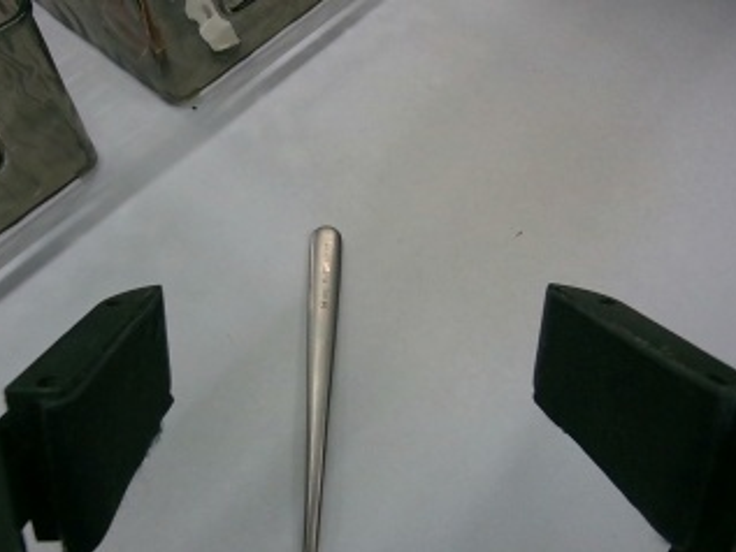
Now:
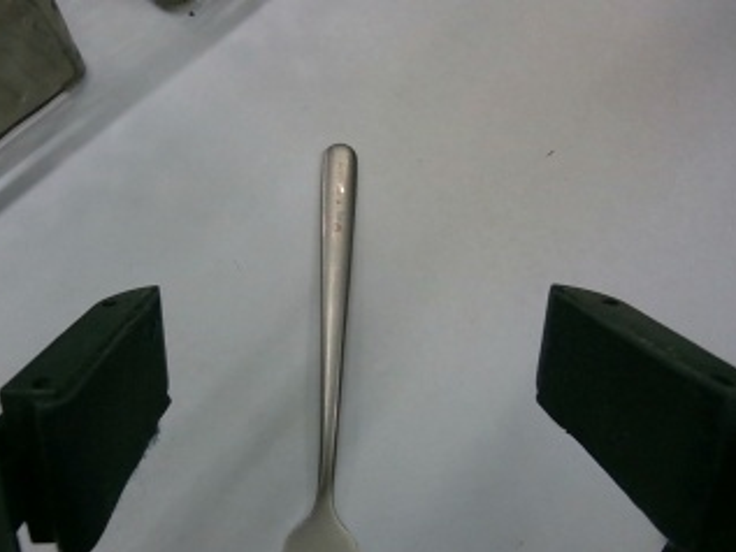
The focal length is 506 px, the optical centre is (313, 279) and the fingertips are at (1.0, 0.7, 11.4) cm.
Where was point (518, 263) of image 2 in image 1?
[491, 335]
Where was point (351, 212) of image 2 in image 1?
[336, 290]
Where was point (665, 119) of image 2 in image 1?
[623, 202]
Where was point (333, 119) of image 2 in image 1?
[320, 203]
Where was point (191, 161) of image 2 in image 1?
[190, 241]
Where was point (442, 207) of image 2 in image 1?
[420, 284]
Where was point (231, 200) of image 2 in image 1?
[225, 278]
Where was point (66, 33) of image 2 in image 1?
[82, 130]
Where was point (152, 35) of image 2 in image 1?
[158, 127]
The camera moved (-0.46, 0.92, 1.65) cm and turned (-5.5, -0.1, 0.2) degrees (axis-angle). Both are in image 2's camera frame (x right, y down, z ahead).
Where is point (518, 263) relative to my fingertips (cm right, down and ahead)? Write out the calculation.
In image 1: (491, 335)
Lens distortion: small
With the camera's turn undone = (491, 335) rotated by (5.5, 0.1, -0.2) degrees = (491, 286)
Parallax in x = 491 - 518 = -27 px
Pixels from centre = 491 - 313 = 178 px
Depth = (focal length * move right - pixels from centre * move ahead) / parallax = (506 * (-0.46) - 178 * 1.65) / (-27) = (-232.76 - 293.7) / (-27) = -526.46 / (-27) = 19.5 cm
Right of the camera = (x - centre x) * depth / focal length = (518 - 313) * 19.5 / 506 = 7.9 cm
Down from the camera = (y - centre y) * depth / focal length = (263 - 279) * 19.5 / 506 = -0.6 cm
From the fingertips = (right, down, depth) - fingertips = (7.9, -0.6, 19.5) - (1.0, 0.7, 11.4) = (6.9, -1.3, 8.1) cm
Between the fingers? no
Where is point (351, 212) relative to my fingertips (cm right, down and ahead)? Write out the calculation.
In image 1: (336, 290)
Lens distortion: small
With the camera's turn undone = (336, 290) rotated by (5.5, 0.1, -0.2) degrees = (337, 241)
Parallax in y = 241 - 212 = 29 px
Pixels from centre = 241 - 279 = -38 px
Depth = (focal length * move down - pixels from centre * move ahead) / parallax = (506 * 0.92 - (-38) * 1.65) / 29 = (465.52 - (-62.7)) / 29 = 528.22 / 29 = 18.2 cm
Right of the camera = (x - centre x) * depth / focal length = (351 - 313) * 18.2 / 506 = 1.4 cm
Down from the camera = (y - centre y) * depth / focal length = (212 - 279) * 18.2 / 506 = -2.4 cm
From the fingertips = (right, down, depth) - fingertips = (1.4, -2.4, 18.2) - (1.0, 0.7, 11.4) = (0.4, -3.1, 6.8) cm
Between the fingers? no
